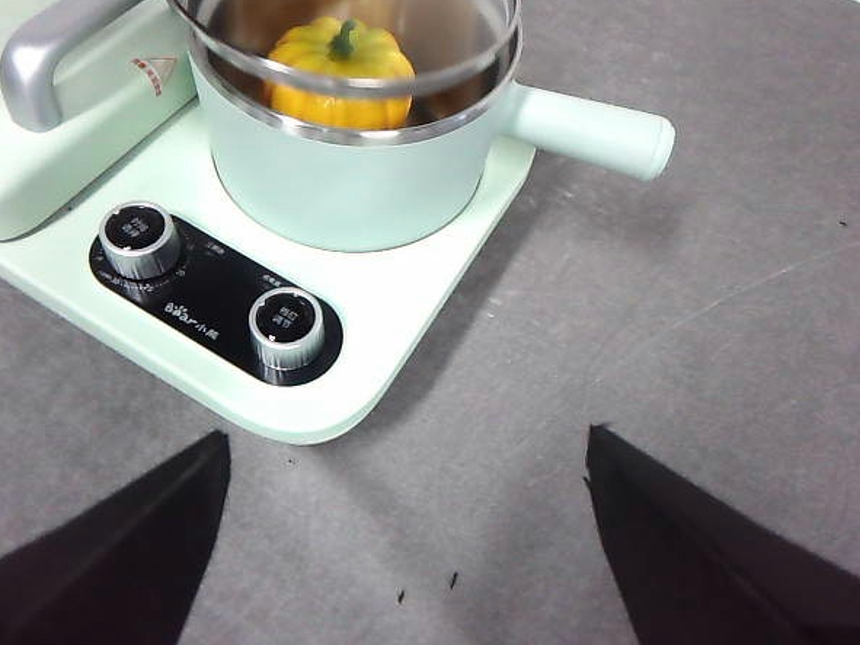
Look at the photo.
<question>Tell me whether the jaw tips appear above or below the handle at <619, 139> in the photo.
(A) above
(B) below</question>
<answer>(B) below</answer>
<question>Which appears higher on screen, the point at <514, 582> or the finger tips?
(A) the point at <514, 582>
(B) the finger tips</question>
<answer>(B) the finger tips</answer>
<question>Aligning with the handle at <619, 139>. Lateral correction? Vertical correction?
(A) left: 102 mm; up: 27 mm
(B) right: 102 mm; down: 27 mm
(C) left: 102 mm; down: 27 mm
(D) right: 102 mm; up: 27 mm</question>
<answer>(D) right: 102 mm; up: 27 mm</answer>
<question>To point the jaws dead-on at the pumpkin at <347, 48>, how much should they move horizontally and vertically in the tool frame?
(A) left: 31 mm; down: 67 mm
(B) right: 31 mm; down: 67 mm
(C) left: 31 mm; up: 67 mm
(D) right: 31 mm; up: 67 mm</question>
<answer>(C) left: 31 mm; up: 67 mm</answer>
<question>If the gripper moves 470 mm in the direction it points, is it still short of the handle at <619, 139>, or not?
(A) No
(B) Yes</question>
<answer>(A) No</answer>
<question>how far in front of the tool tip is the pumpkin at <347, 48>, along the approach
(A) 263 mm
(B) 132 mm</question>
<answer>(A) 263 mm</answer>
